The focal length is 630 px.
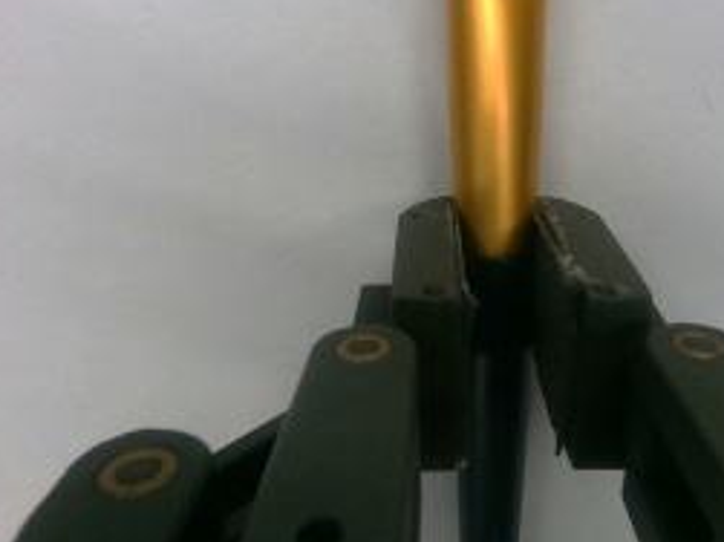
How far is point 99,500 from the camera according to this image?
58 millimetres

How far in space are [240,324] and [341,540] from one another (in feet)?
0.228

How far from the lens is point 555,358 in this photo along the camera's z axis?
3.10 inches

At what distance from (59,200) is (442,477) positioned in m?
0.080

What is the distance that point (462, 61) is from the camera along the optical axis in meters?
0.081

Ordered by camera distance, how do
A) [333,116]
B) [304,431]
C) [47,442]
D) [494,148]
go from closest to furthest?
[304,431]
[494,148]
[333,116]
[47,442]

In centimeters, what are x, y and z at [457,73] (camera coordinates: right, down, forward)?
(1.3, -2.6, 8.3)

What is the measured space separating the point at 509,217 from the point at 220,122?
0.052 m

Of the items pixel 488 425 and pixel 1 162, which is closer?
pixel 488 425

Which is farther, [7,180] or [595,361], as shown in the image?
[7,180]

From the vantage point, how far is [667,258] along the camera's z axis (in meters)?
0.098

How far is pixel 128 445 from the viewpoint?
2.54 inches

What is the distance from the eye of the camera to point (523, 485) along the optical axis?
0.105 m

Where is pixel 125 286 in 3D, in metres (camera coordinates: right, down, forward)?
(-0.041, 0.003, 0.116)

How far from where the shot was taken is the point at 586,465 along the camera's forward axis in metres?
0.078

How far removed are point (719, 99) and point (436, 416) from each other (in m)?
0.067

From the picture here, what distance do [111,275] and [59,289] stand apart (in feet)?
0.033

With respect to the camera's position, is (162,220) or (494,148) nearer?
(494,148)

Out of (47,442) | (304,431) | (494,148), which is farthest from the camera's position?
(47,442)

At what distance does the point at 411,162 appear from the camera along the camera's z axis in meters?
0.103

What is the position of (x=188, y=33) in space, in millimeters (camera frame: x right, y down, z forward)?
(-27, -38, 105)

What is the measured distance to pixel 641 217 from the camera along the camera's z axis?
0.098 m

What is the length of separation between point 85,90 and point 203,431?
0.203 ft
